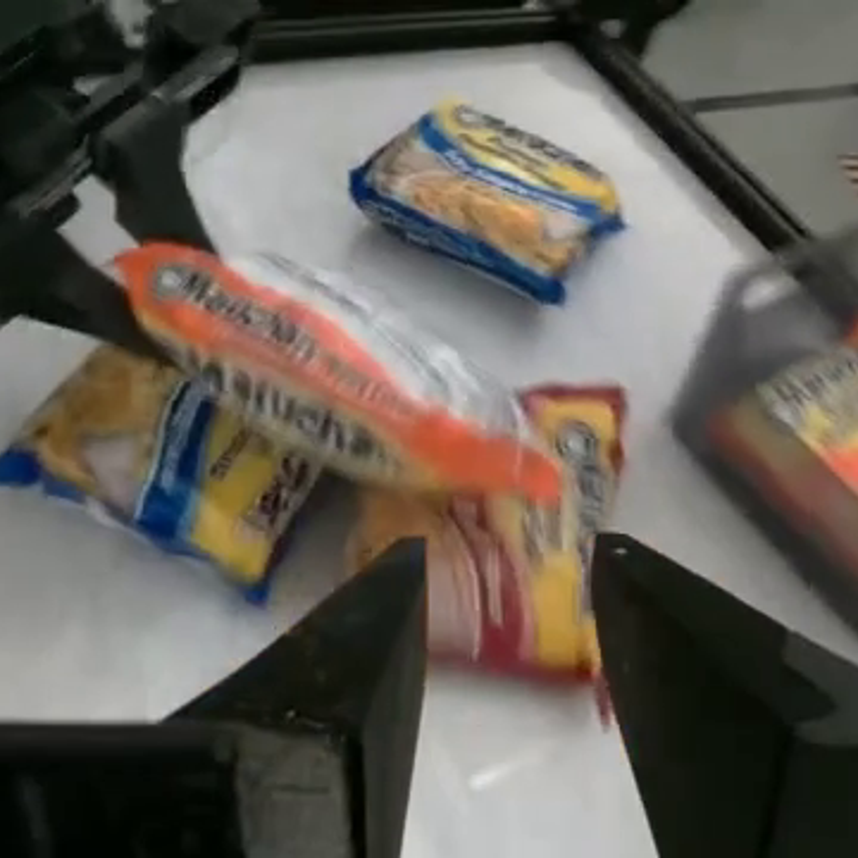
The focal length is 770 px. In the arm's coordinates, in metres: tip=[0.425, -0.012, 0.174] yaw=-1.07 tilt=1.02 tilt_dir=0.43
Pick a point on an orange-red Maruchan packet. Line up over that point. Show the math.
Orange-red Maruchan packet: pixel (330, 372)
Going straight down, the gripper lands at: (398, 820)
Gap right in the picture ≈ -0.031 m
Gap up in the picture ≈ 0.084 m
Picture right, in the arm's axes = (cos(yaw), sin(yaw)) = (cos(-1.07), sin(-1.07)) = (0.480, -0.877)
Picture up, in the arm's axes = (-sin(yaw), cos(yaw)) = (0.877, 0.480)
Move = gap right · picture right + gap up · picture up = -0.031 · (0.480, -0.877) + 0.084 · (0.877, 0.480) = (0.059, 0.068) m
Goal = tip + move = (0.425, -0.012) + (0.059, 0.068) = (0.484, 0.056) m
Length of the move = √(0.059² + 0.068²) = 0.090 m
Lined up already (within 0.02 m)? 0.090 ≥ 0.02, so no
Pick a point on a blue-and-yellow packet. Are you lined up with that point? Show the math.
Blue-and-yellow packet: pixel (468, 187)
Going straight down, the gripper lands at: (398, 820)
Gap right in the picture ≈ 0.023 m
Gap up in the picture ≈ 0.296 m
Picture right, in the arm's axes = (cos(yaw), sin(yaw)) = (cos(-1.07), sin(-1.07)) = (0.480, -0.877)
Picture up, in the arm's axes = (-sin(yaw), cos(yaw)) = (0.877, 0.480)
Move = gap right · picture right + gap up · picture up = 0.023 · (0.480, -0.877) + 0.296 · (0.877, 0.480) = (0.271, 0.122) m
Goal = tip + move = (0.425, -0.012) + (0.271, 0.122) = (0.696, 0.110) m
Length of the move = √(0.271² + 0.122²) = 0.297 m
Lined up (within 0.02 m)? 0.297 ≥ 0.02, so no
